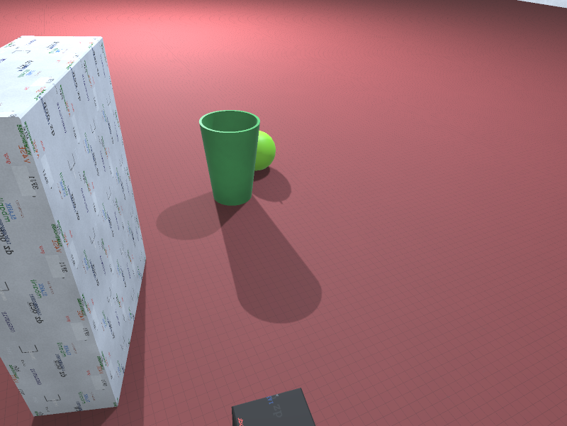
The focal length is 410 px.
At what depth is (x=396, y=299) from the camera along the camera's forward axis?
0.400m

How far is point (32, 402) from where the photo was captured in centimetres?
28.3

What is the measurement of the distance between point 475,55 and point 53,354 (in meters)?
1.421

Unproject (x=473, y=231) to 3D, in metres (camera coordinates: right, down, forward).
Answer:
(0.233, 0.022, 0.502)

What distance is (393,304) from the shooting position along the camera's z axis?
15.57 inches

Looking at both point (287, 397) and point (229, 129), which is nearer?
point (287, 397)

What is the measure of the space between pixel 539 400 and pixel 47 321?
1.172 ft

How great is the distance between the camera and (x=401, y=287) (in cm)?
41.5

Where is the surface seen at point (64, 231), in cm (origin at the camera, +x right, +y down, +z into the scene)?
(-11.7, 1.0, 21.7)

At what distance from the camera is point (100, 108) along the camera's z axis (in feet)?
0.971

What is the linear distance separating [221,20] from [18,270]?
1629 mm

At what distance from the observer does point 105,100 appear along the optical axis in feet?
1.018

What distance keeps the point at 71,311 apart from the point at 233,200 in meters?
0.297

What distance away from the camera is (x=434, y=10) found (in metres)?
2.130

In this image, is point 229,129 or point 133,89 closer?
point 229,129

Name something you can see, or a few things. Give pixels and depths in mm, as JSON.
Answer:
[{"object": "box", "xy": [64, 226], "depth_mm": 218}, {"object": "cup", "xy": [230, 153], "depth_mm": 478}]

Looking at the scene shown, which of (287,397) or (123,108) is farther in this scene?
(123,108)

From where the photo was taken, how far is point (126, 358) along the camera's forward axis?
33.2 centimetres
